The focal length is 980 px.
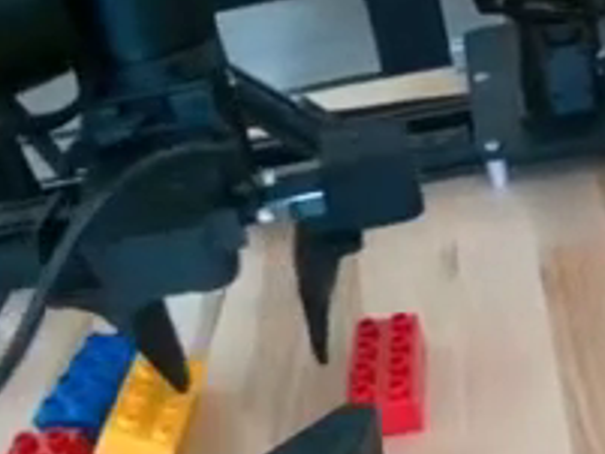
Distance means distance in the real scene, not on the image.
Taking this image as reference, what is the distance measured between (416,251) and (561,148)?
0.11 meters

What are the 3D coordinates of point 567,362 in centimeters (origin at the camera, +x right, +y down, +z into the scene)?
(12.4, 6.3, 44.0)

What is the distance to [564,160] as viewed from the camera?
23.50 inches

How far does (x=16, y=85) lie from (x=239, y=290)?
9.84 inches

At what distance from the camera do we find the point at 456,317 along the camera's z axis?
0.49 metres

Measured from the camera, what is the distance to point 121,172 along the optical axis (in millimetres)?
374

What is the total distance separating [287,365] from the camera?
50.1 cm

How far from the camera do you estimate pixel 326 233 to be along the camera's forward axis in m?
0.41

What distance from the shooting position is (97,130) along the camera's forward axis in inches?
15.05

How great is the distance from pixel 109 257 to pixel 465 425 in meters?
0.17

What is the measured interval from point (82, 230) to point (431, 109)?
360 millimetres

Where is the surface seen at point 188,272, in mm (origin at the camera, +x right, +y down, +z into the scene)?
(-38, 16, 357)

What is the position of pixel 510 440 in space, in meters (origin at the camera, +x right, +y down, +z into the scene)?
(0.089, 0.092, 0.408)

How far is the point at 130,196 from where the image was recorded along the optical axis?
367mm

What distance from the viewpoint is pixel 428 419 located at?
1.425 feet

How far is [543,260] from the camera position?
514 millimetres
